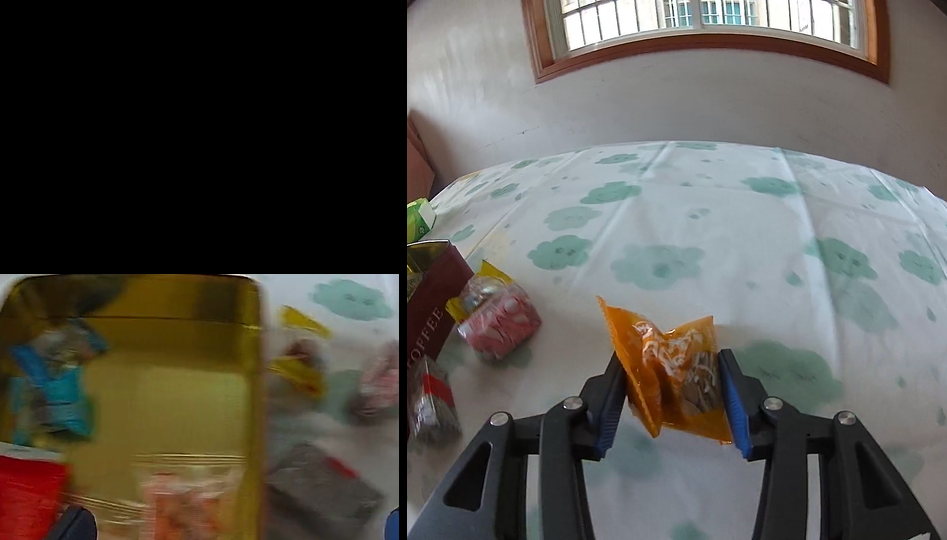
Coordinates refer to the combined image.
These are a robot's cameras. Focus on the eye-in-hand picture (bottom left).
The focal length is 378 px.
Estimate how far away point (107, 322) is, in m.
0.264
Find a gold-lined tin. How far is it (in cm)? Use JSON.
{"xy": [183, 332], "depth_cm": 26.6}
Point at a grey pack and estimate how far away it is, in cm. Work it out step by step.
Position in the image: (324, 491)
Edge pixels: (301, 518), (344, 464)
Size in pixels = √((344 - 301)² + (518 - 464)²) = 69 px
Actual size ≈ 3.7 cm
Distance from the camera = focal length × actual size / size in pixels = 378 × 3.7 / 69 = 20.3 cm
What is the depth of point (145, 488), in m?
0.193
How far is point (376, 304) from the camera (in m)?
0.293
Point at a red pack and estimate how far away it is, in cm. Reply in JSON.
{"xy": [12, 510], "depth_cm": 17.0}
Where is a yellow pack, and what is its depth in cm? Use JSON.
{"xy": [299, 363], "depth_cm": 23.5}
